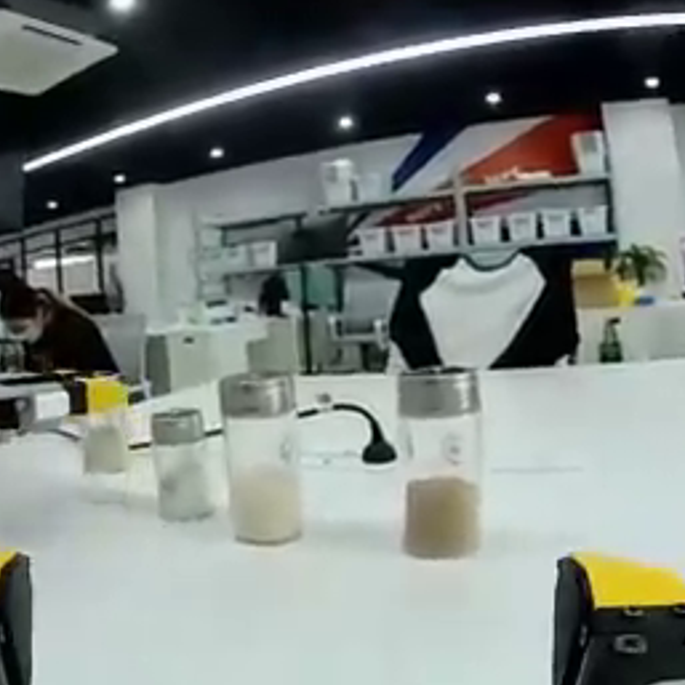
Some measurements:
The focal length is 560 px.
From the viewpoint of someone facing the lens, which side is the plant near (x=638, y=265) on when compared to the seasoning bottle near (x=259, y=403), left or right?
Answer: left
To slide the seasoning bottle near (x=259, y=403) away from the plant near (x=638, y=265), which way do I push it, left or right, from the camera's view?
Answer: left
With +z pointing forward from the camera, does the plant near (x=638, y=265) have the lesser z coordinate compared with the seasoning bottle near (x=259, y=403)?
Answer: no
